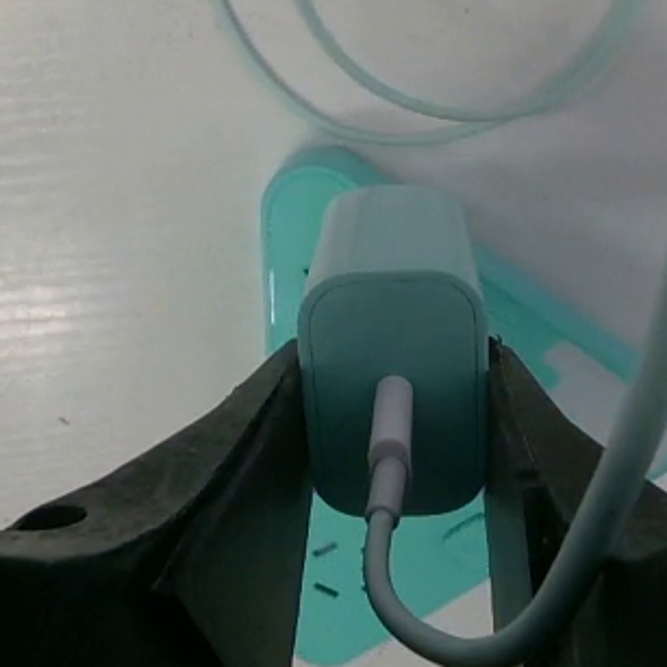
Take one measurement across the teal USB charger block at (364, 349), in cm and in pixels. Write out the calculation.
Real size ~ 2.8 cm
Edge pixels: (298, 349), (487, 349)
Size in the image = 487 - 298 = 189 px
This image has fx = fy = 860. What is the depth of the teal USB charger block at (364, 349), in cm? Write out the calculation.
Depth = focal length * real size / size in the image = 860 * 2.8 / 189 = 12.7 cm
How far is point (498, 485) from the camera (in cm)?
12.0
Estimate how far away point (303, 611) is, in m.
0.248
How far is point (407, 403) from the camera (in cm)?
12.3
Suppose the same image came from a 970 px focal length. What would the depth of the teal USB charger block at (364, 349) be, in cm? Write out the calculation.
Depth = focal length * real size / size in the image = 970 * 2.8 / 189 = 14.4 cm
